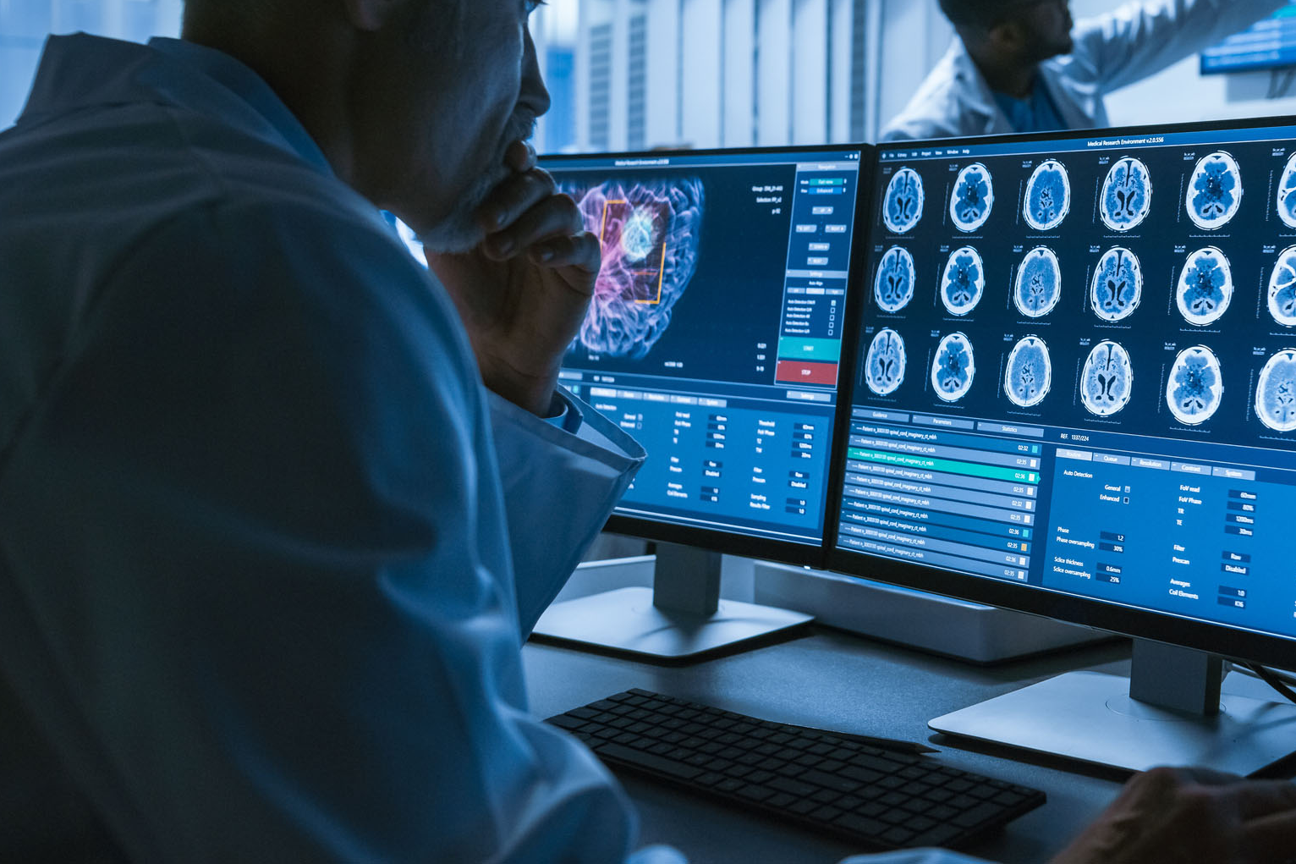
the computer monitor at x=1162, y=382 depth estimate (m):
1.35
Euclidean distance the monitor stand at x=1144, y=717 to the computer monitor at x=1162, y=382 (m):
0.24
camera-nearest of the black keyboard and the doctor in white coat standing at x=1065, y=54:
black keyboard
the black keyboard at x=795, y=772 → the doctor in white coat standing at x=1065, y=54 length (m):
2.01
